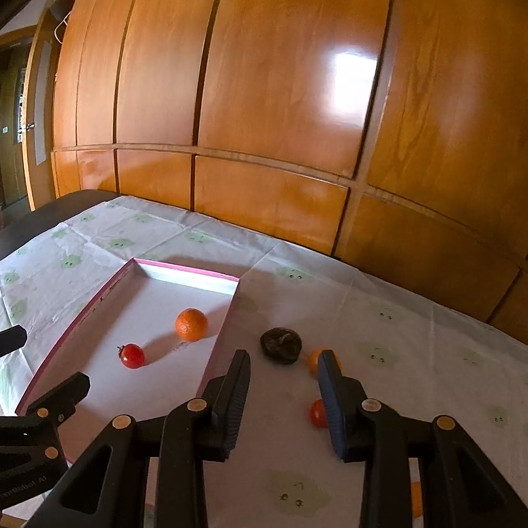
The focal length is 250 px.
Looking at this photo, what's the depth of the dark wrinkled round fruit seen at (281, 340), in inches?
11.2 inches.
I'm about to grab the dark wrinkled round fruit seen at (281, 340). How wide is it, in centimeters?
4.9 centimeters.
